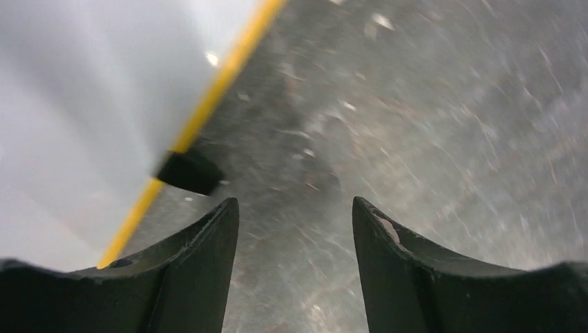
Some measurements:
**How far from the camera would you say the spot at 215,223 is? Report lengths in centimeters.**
Approximately 10.8 centimeters.

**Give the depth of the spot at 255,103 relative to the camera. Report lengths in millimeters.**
Approximately 147 millimeters.

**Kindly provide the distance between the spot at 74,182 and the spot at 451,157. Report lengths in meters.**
Approximately 0.199 meters.

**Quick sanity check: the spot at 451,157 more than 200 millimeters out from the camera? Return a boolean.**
False

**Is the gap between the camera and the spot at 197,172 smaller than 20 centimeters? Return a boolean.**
True

